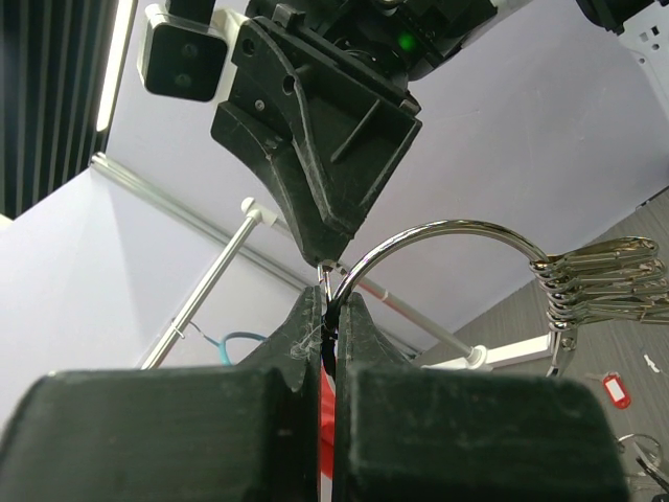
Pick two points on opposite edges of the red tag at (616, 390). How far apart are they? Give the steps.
True size: about 4.9 cm
Endpoints: (608, 374), (625, 408)
Size in pixels = sqrt((625 - 608)^2 + (408 - 374)^2) = 38 px
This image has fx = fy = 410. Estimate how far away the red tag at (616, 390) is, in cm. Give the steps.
Distance = focal length * true size / size in pixels = 410 * 4.9 / 38 = 52.9 cm
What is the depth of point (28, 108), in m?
2.356
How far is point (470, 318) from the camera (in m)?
1.001
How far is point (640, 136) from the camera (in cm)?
67.6
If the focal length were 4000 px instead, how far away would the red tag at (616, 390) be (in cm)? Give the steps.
Distance = focal length * true size / size in pixels = 4000 * 4.9 / 38 = 515.8 cm
